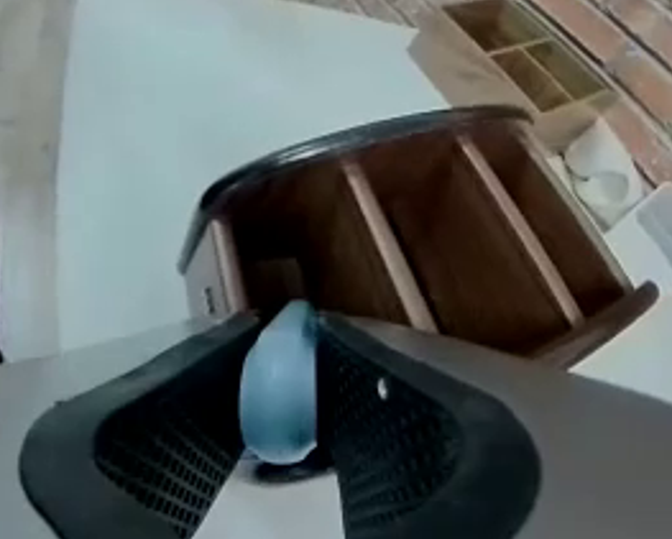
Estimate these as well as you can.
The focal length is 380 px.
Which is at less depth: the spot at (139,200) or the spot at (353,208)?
The spot at (353,208) sits closer.

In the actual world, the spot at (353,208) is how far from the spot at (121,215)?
Estimated: 12.7 centimetres.

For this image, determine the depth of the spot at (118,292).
I'd say 16.6 centimetres.

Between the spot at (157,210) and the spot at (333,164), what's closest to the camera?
The spot at (333,164), by the look of it.

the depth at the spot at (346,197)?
The spot at (346,197) sits about 13.5 centimetres away.

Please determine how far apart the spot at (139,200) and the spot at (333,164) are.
I'd say 11.9 centimetres.

